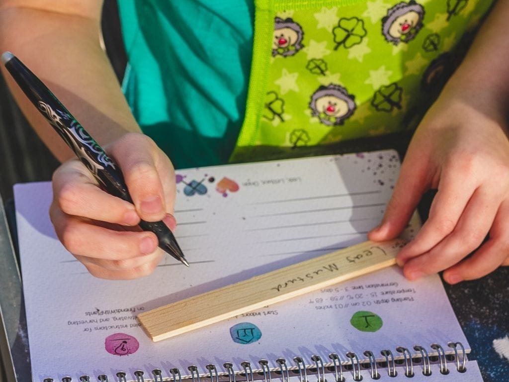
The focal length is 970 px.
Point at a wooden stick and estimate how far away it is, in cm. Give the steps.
Location: (268, 288)
Endpoints: (144, 326), (404, 242)
Span in pixels = sqrt((404 - 144)**2 + (326 - 242)**2) = 273 px
Real span ~ 13.5 cm
Distance = focal length * real span / span in pixels = 970 * 13.5 / 273 = 48.0 cm
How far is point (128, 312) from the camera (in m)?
0.473
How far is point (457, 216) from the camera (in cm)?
48.5
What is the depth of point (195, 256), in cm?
49.9
